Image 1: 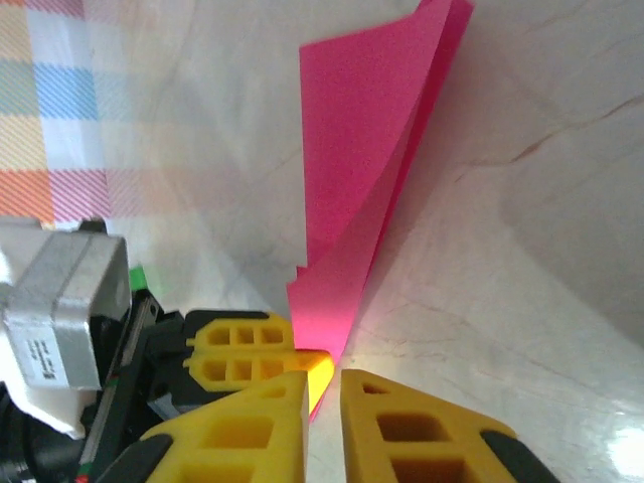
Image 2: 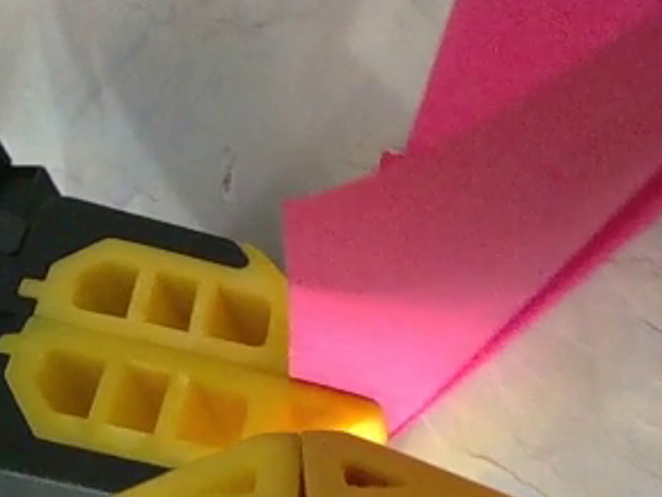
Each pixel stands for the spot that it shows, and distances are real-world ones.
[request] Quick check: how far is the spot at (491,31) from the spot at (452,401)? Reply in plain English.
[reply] I'd say 62 millimeters.
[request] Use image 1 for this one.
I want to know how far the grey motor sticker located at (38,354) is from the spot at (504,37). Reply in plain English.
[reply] ~166 millimeters
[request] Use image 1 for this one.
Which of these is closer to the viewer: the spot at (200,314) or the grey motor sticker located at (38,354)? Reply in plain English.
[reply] That would be the grey motor sticker located at (38,354).
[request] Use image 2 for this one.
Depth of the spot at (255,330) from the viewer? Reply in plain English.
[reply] 168 millimeters or so.
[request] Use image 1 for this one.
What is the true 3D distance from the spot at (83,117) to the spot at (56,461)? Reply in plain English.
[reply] Looks like 669 millimeters.
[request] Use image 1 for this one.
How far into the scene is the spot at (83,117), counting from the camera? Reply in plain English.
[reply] About 677 millimeters.
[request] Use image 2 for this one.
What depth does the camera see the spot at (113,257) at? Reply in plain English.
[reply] I'd say 161 millimeters.
